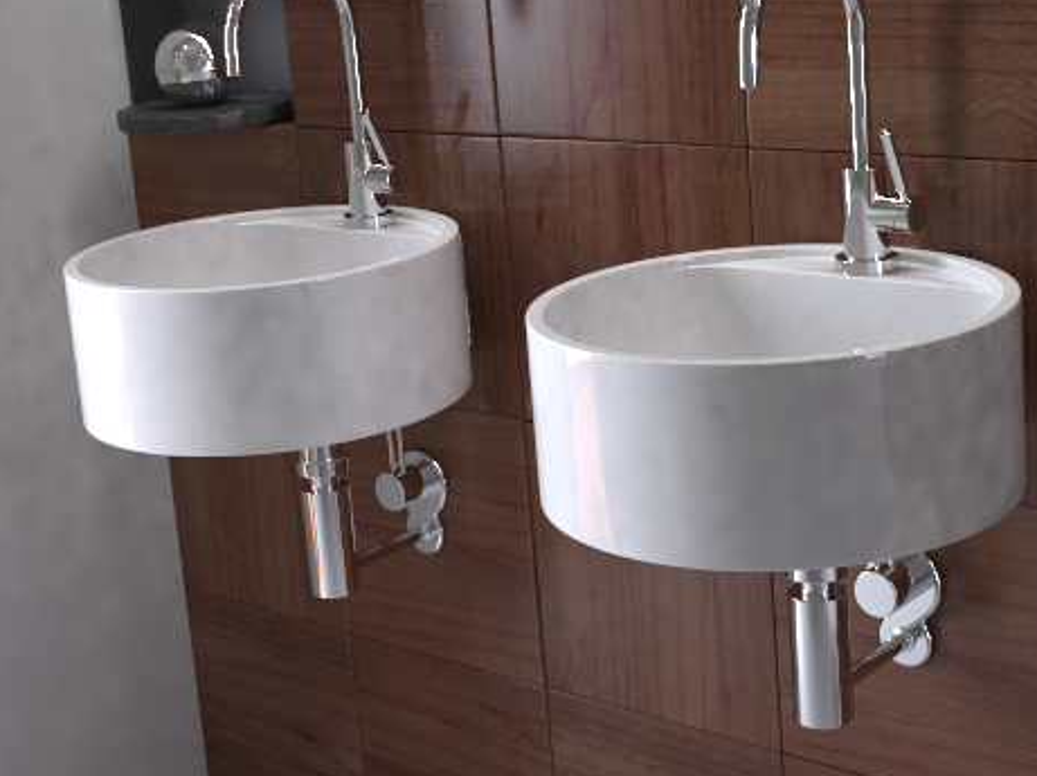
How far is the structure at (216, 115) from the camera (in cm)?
243.4
